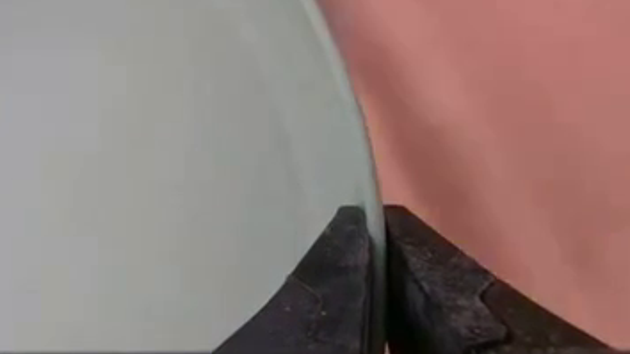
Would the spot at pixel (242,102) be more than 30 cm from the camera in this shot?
No.
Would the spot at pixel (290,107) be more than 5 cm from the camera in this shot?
Yes.
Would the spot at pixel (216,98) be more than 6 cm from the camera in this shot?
Yes.
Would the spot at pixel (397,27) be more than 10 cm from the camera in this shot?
Yes.
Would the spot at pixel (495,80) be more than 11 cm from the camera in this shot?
Yes.
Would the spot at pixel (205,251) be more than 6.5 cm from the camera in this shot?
Yes.
